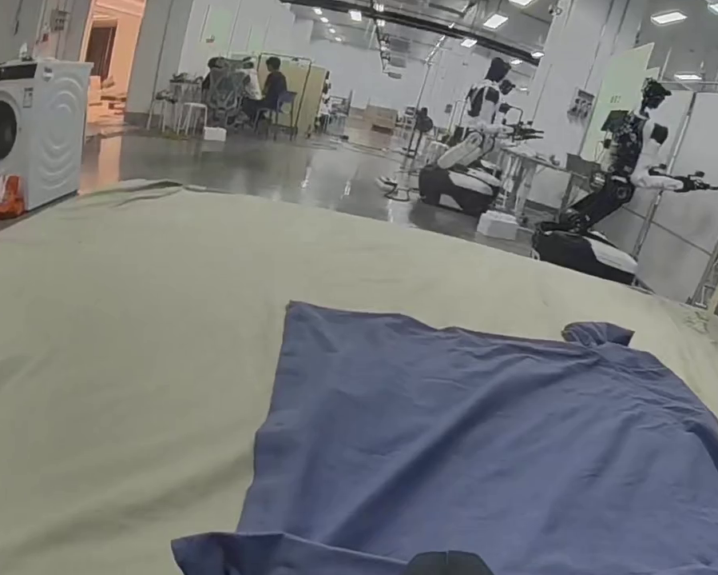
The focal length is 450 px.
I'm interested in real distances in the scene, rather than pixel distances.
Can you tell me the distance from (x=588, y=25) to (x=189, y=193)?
6.42 meters

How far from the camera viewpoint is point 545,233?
2775 mm

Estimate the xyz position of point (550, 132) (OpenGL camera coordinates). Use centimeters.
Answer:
(257.5, 227.0, -580.9)

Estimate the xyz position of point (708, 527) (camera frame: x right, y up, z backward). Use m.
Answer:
(0.349, -0.236, -0.316)

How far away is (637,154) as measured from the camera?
7.966 feet

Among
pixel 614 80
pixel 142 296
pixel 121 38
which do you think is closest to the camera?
pixel 142 296

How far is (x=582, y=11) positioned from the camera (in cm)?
518.2

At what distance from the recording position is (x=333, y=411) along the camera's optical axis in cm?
41.4

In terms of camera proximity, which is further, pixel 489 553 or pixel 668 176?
pixel 668 176

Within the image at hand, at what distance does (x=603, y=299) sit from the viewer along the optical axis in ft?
3.39

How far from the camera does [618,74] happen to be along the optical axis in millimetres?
3667

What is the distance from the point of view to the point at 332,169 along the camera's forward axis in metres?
5.18

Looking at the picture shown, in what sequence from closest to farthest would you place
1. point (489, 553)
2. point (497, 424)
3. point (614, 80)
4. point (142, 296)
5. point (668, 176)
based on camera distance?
point (489, 553) → point (497, 424) → point (142, 296) → point (668, 176) → point (614, 80)

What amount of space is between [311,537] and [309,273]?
0.52 m

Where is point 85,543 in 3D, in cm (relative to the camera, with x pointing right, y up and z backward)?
(-19.0, -15.5, -23.7)

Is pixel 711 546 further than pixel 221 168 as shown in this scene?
No

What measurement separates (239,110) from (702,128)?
5990 millimetres

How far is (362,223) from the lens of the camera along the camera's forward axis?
1.16 m

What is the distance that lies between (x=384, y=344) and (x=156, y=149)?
5226 millimetres

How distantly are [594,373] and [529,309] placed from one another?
0.24 metres

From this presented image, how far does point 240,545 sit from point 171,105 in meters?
7.04

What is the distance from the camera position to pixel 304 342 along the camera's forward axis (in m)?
0.54

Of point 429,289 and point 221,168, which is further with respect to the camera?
point 221,168
